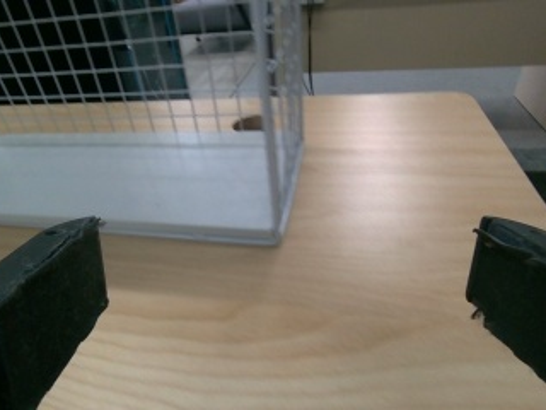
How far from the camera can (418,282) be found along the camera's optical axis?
232 millimetres

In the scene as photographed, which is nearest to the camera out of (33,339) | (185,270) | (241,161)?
(33,339)

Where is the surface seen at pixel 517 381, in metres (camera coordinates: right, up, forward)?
(0.115, -0.083, 0.180)

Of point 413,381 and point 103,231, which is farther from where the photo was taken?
point 103,231

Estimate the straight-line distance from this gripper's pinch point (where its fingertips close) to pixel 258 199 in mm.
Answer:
203

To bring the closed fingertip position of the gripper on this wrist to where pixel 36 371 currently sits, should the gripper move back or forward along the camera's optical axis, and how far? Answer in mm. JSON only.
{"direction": "back", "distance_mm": 51}

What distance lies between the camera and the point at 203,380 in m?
0.194

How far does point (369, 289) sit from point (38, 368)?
19.8cm

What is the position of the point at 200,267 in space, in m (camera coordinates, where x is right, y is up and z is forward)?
(-0.052, -0.044, 0.261)

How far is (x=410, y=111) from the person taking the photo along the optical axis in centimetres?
42.2

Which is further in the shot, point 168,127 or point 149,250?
point 168,127

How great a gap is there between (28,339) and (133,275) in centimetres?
21.3

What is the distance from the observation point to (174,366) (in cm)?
20.2

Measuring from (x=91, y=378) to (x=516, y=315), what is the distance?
0.684 ft

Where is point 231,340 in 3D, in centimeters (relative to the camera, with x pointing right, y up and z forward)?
(-2.4, -7.8, 21.2)

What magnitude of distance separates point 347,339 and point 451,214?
5.25 inches

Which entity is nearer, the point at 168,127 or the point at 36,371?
the point at 36,371

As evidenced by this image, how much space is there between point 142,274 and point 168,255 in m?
0.023

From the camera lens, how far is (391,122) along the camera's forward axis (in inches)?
16.02

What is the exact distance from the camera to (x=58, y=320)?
6.7 centimetres

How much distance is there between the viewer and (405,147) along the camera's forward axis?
1.182 feet

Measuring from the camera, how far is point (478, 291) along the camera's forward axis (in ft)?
0.270

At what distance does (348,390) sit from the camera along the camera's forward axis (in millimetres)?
184

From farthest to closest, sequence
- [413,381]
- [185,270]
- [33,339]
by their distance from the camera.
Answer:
[185,270] > [413,381] > [33,339]

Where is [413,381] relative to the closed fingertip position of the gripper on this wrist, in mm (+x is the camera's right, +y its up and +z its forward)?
(66, -80, 72)

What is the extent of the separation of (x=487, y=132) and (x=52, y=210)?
421mm

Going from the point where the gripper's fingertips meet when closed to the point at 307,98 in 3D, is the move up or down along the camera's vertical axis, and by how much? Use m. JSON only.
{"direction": "up", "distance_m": 0.146}
